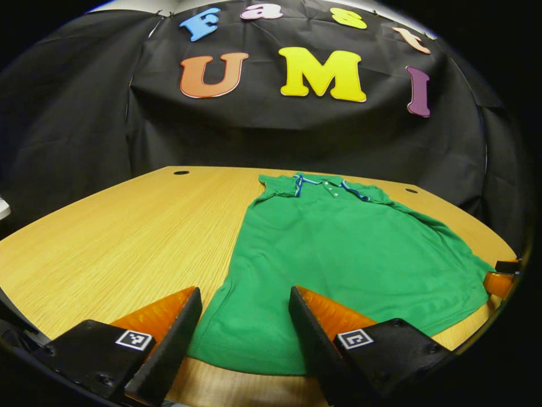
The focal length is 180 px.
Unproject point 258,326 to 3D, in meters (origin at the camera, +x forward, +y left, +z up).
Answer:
(0.115, 0.007, -0.113)

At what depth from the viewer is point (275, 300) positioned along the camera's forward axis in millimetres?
145

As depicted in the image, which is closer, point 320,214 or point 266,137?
point 320,214

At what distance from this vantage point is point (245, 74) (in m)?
0.54

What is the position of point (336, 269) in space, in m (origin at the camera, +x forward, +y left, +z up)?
(0.188, -0.077, -0.086)

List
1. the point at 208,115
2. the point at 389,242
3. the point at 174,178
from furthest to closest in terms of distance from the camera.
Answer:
the point at 208,115
the point at 174,178
the point at 389,242

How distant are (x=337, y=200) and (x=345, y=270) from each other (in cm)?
22.7

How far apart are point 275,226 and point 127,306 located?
232 mm

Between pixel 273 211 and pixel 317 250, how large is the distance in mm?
130

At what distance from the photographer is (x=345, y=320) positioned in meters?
0.09

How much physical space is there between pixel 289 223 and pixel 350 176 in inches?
20.45

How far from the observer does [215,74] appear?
54.1cm

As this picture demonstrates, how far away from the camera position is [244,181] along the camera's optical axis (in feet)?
1.64

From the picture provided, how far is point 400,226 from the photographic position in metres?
0.28

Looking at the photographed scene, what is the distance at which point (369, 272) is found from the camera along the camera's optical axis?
0.18 metres

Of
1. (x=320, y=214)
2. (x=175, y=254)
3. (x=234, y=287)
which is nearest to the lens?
(x=234, y=287)

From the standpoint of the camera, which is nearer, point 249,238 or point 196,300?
point 196,300

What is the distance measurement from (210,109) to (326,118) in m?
0.45

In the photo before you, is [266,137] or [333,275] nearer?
[333,275]

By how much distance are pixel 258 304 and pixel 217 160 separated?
2.214 ft

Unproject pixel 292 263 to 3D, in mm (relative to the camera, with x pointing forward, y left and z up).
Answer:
(200, -26, -78)

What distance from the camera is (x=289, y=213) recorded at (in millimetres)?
321

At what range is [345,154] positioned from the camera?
65.2cm
